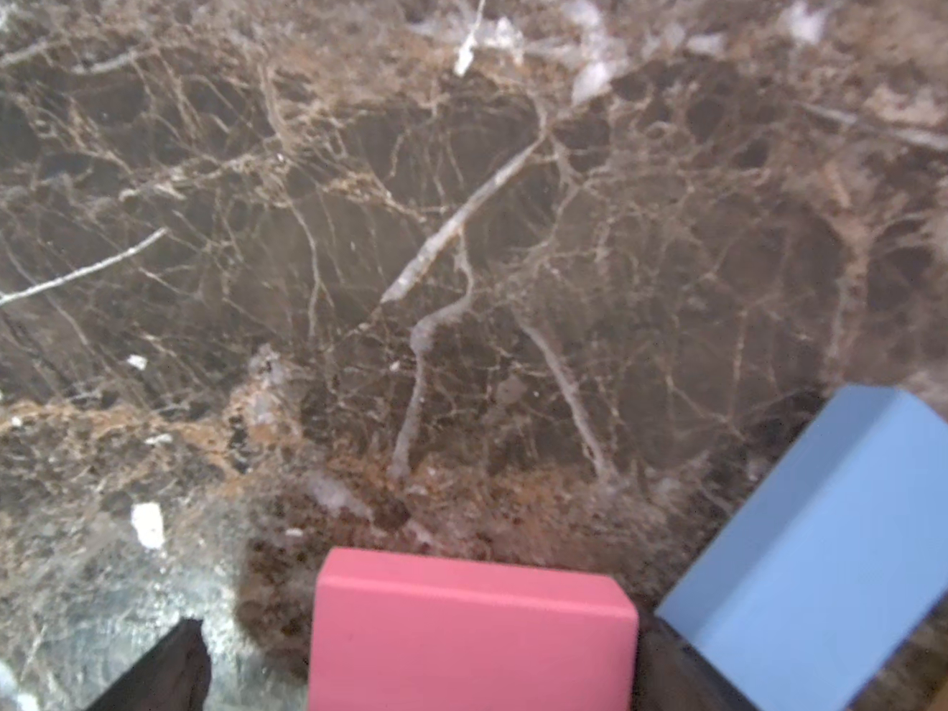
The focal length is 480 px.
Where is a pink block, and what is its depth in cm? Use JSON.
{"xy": [463, 653], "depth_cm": 8.9}
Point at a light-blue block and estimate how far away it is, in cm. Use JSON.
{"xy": [880, 507], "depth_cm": 9.0}
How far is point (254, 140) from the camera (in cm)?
10.3
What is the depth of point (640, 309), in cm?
10.2
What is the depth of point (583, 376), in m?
0.102
